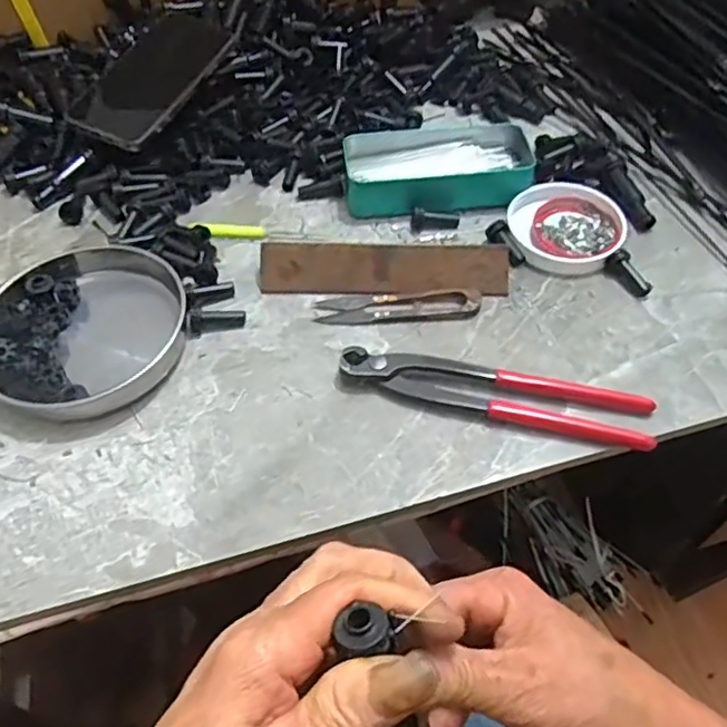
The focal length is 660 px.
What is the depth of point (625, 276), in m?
0.481
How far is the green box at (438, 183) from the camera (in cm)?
55.0
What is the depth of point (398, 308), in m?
0.471
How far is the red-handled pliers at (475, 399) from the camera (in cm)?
42.2
